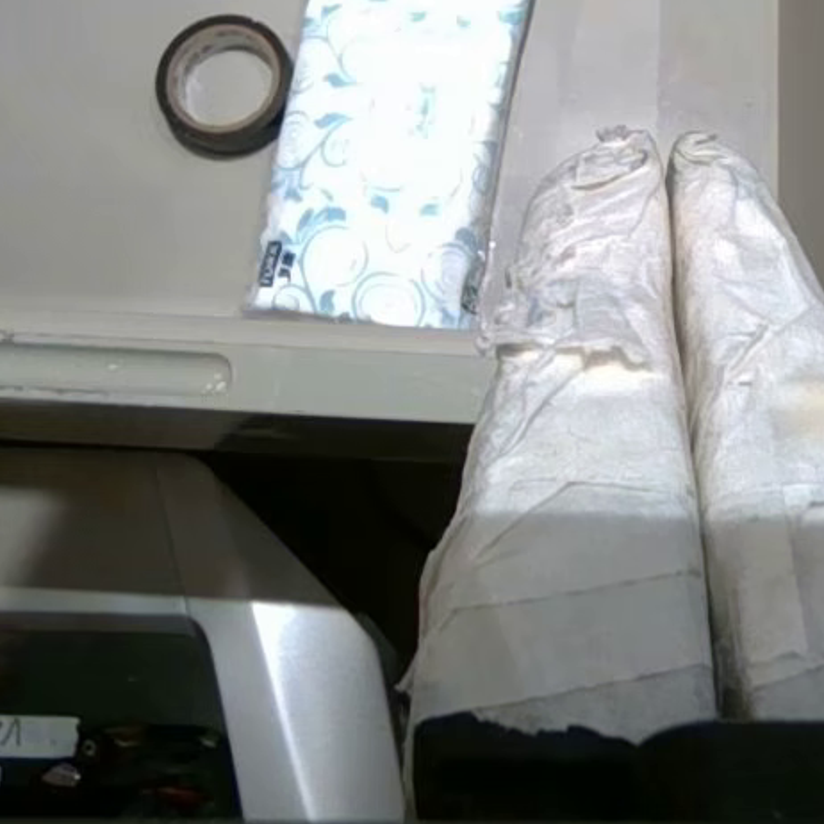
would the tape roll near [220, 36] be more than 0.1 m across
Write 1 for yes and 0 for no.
0
